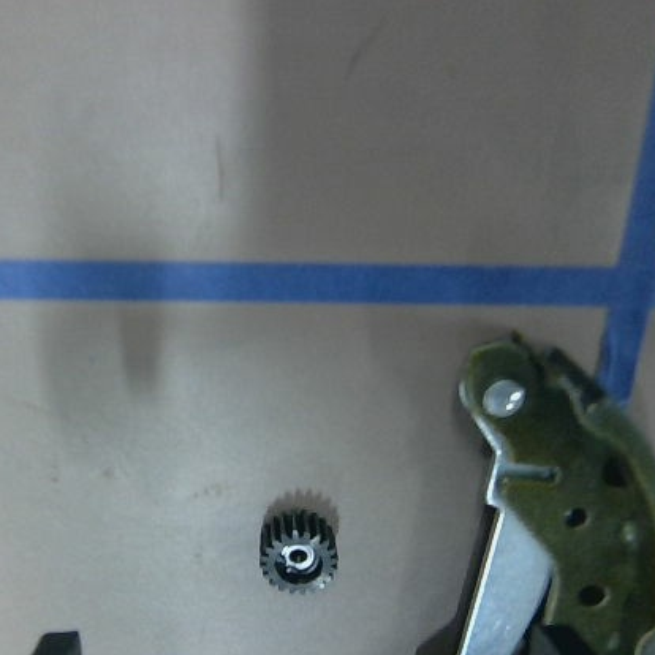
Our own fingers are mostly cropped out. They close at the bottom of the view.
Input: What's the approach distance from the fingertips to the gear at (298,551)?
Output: 4.6 centimeters
